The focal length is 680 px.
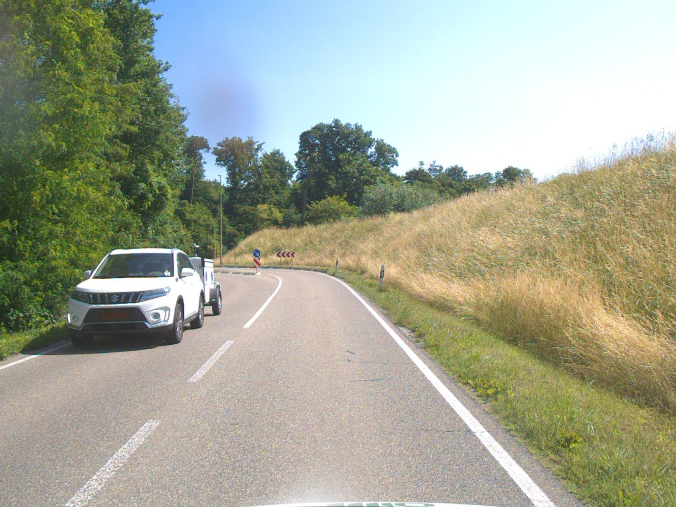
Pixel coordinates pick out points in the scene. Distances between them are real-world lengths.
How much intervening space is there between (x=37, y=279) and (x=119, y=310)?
27.1ft

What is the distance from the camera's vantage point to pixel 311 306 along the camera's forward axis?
62.8 feet

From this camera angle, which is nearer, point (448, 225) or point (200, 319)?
point (200, 319)

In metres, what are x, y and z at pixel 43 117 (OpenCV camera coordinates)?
(-6.67, -2.95, 15.52)

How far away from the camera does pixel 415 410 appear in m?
6.58

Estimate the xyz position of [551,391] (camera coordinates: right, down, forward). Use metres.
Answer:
(2.15, 1.32, 6.84)

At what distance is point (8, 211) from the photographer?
57.7 ft

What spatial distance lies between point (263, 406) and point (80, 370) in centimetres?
351

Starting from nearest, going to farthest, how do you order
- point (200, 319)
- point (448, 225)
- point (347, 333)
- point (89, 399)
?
point (89, 399) → point (347, 333) → point (200, 319) → point (448, 225)

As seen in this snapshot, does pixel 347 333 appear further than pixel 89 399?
Yes

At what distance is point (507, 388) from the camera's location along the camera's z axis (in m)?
7.07

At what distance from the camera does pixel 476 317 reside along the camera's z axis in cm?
1522

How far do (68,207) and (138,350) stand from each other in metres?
11.6

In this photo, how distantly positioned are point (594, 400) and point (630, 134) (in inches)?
703

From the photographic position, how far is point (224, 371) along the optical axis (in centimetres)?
877

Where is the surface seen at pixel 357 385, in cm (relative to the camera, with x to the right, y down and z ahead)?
(22, 143, 781)

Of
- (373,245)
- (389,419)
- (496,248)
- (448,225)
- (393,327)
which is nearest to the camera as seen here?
(389,419)

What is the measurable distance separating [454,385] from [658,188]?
1129 cm

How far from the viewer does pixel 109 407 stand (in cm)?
676

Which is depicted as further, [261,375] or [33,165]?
[33,165]

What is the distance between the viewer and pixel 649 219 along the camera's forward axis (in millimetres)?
13426

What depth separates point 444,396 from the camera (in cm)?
717

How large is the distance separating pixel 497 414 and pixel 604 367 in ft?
8.99
